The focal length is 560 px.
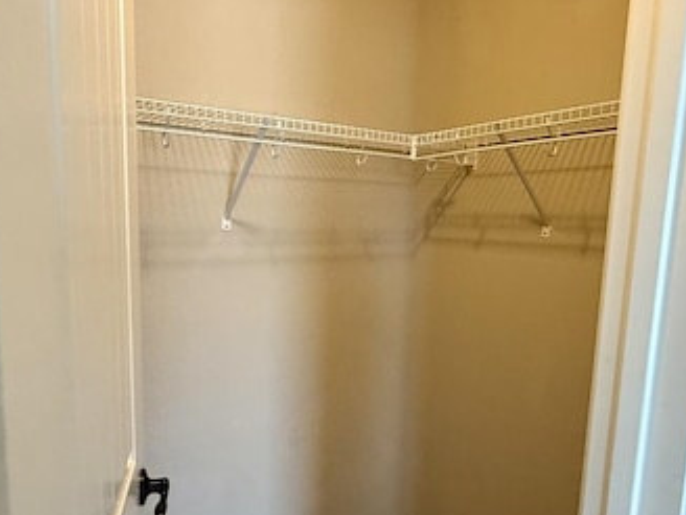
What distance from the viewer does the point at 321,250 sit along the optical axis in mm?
2058

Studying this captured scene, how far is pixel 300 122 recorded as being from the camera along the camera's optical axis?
1.77 meters

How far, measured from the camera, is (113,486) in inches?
30.1

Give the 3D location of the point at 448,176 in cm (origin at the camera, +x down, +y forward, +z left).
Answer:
(-30, 217, -40)

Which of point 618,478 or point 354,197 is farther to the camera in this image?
point 354,197

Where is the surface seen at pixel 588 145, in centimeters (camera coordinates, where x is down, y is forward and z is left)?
(-32, 170, -73)

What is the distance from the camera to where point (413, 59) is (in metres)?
2.27

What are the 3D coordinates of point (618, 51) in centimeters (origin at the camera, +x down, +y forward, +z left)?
(-57, 163, -77)

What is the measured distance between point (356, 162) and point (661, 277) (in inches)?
57.4

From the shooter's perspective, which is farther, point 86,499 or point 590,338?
point 590,338

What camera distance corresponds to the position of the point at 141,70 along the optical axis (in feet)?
5.51

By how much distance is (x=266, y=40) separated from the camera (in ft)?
6.26

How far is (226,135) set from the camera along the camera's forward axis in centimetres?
172

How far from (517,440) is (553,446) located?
0.49 feet

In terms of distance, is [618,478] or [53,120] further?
[618,478]

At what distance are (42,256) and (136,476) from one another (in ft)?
2.20

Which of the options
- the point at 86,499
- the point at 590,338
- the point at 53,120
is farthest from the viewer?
the point at 590,338

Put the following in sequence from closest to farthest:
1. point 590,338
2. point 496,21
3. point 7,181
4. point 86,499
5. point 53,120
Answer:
1. point 7,181
2. point 53,120
3. point 86,499
4. point 590,338
5. point 496,21

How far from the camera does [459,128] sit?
2.00 metres

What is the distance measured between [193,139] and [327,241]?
597 millimetres

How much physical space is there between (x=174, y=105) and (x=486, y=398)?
1.43 m

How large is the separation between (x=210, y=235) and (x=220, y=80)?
49cm

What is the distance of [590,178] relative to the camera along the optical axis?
170 centimetres
